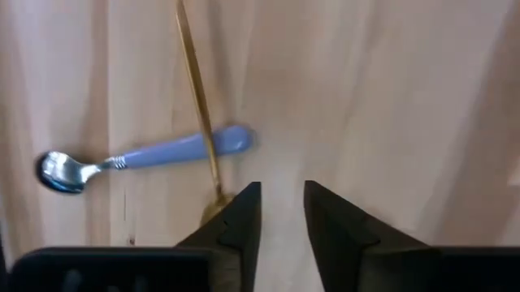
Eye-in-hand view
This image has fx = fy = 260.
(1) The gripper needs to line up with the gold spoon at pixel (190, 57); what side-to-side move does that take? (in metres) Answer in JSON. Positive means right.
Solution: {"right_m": -0.052}
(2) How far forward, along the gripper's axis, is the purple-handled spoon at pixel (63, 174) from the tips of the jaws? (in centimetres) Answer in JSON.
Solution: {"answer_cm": 6.9}
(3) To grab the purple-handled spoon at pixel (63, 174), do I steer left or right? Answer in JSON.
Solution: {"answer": "left"}
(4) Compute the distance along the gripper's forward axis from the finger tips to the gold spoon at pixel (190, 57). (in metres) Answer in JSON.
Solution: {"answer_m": 0.068}
